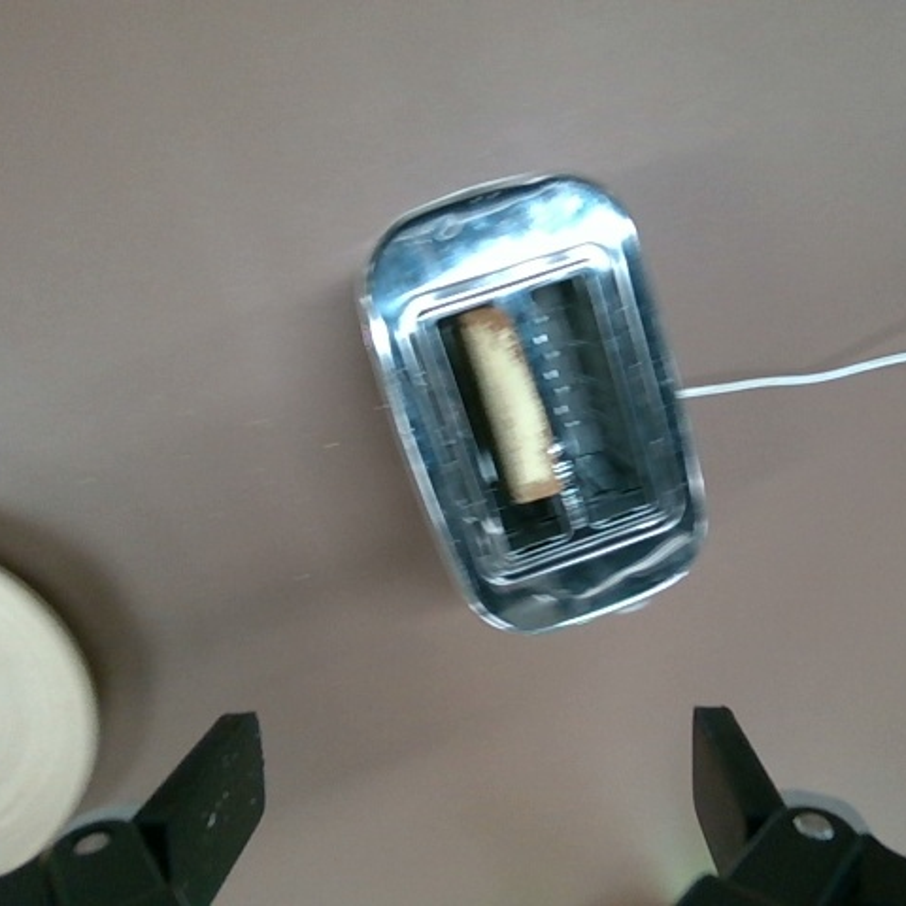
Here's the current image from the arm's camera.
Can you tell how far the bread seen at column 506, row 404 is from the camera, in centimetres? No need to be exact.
It's 38 centimetres away.
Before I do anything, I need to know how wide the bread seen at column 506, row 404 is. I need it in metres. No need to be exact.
Looks like 0.03 metres.
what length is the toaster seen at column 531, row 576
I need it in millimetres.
It's about 252 millimetres long.
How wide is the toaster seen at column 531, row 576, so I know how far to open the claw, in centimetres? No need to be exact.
16 centimetres, roughly.
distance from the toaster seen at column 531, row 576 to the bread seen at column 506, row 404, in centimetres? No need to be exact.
I'd say 10 centimetres.
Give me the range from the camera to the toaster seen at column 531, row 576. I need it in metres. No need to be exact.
0.42 metres.
